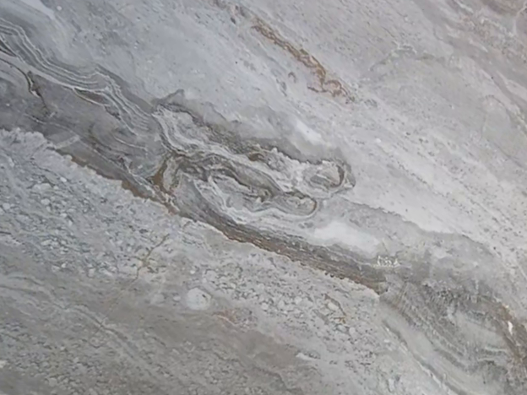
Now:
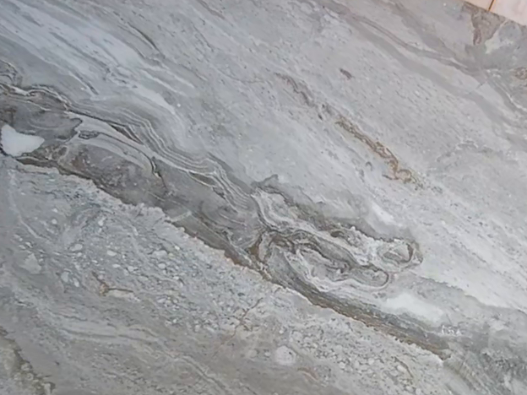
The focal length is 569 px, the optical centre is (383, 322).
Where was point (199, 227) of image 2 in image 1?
[90, 154]
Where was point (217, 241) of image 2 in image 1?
[112, 170]
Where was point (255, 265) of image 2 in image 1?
[159, 196]
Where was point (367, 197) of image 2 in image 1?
[291, 114]
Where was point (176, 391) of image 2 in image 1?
[67, 346]
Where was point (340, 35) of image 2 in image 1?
out of view
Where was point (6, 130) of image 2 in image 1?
out of view
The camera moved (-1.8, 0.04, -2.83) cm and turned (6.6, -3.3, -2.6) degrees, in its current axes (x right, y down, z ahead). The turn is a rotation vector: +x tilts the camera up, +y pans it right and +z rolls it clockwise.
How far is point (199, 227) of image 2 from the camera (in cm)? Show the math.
In image 1: (90, 154)
Lens distortion: small, but non-square pixels can throw off triangulation
Depth by eye ~ 29.9 cm
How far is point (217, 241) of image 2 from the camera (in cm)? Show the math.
In image 1: (112, 170)
Lens distortion: small, but non-square pixels can throw off triangulation
Depth by eye ~ 29.9 cm
